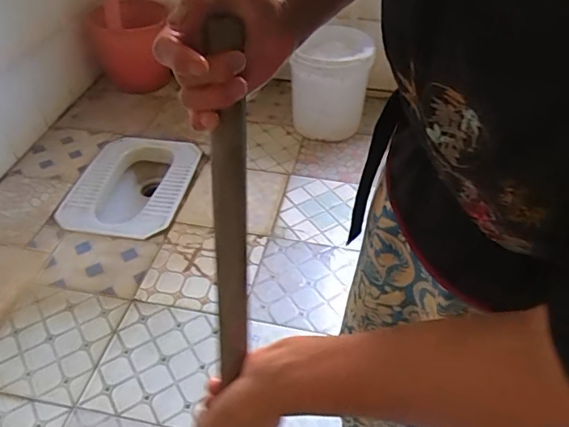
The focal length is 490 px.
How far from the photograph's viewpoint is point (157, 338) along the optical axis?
1.209m

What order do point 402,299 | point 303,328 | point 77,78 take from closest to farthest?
point 402,299
point 303,328
point 77,78

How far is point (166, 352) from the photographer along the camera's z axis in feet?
3.872

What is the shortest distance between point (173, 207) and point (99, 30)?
0.777 m

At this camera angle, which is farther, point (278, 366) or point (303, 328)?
point (303, 328)

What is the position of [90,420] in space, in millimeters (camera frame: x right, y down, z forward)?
(-414, 444, 1055)

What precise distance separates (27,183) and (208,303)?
0.762m

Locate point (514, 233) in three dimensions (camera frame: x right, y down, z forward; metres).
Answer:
(0.126, 0.011, 0.269)

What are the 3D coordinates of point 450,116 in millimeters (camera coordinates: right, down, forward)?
(89, -52, 263)

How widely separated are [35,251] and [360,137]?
3.700 ft

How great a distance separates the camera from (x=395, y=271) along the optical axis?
538 mm

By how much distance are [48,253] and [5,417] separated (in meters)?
0.466

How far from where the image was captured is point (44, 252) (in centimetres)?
138.3

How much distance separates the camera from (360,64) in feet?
5.482

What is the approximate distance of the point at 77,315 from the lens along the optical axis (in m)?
1.251

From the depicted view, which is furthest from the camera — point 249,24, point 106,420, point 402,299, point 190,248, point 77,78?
point 77,78

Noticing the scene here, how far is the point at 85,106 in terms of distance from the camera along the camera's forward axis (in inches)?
73.21

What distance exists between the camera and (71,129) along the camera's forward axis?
1.771 metres

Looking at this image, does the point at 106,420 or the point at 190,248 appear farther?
the point at 190,248

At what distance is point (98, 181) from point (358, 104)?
929mm

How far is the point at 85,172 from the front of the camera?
5.329 feet

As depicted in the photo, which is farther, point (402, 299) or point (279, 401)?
point (402, 299)

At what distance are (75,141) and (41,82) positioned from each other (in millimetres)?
231
